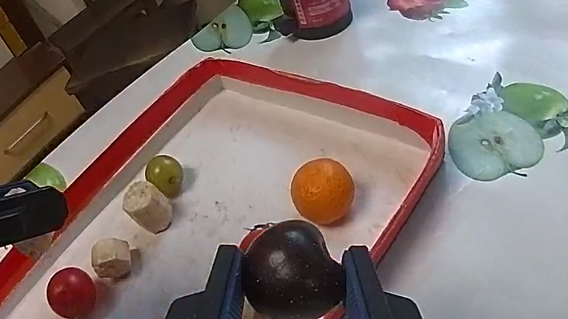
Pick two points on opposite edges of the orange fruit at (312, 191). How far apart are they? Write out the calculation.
Actual size: about 3.4 cm
Edges: (290, 191), (354, 191)
Apparent size = 354 - 290 = 64 px
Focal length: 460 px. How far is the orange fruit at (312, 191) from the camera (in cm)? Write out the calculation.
Depth = focal length * actual size / apparent size = 460 * 3.4 / 64 = 24.4 cm
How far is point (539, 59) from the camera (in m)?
0.29
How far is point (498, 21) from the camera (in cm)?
33.3
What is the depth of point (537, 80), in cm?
27.7
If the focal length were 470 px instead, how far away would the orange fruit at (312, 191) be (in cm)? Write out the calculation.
Depth = focal length * actual size / apparent size = 470 * 3.4 / 64 = 25.0 cm
